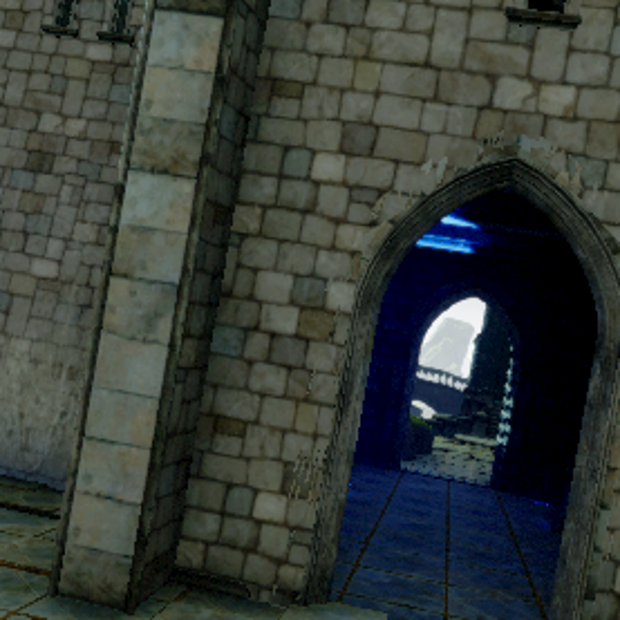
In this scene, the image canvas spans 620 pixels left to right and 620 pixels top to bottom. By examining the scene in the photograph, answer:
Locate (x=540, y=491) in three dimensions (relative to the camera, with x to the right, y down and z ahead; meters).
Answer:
(5.77, 4.56, 17.11)

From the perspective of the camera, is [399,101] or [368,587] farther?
[368,587]

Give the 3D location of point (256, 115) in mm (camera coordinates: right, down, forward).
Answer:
(-544, -2060, 8013)

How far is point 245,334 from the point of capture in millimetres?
7819

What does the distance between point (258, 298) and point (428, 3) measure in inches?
141

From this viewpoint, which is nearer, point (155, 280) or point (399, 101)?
point (155, 280)

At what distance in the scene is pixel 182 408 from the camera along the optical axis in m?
7.27

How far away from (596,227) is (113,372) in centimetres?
499

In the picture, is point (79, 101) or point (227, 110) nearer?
point (227, 110)

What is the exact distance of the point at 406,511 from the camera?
13260 mm

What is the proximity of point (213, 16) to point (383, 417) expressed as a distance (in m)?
13.0

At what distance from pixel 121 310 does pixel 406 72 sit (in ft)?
12.6

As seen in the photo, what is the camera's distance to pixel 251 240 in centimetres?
789

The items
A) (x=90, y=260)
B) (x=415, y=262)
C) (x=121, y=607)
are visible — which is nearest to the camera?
(x=121, y=607)

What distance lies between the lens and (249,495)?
7638 mm

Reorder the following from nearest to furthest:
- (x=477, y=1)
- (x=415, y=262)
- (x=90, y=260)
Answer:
(x=477, y=1) → (x=90, y=260) → (x=415, y=262)

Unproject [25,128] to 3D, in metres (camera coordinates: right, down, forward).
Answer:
(-4.52, -2.84, 12.19)

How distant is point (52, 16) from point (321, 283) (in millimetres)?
7815

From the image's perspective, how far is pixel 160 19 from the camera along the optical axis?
7.17 meters

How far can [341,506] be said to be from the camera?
7.67m

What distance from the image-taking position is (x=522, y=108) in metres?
7.45

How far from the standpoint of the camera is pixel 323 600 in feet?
25.0

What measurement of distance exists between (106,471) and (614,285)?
5367 millimetres
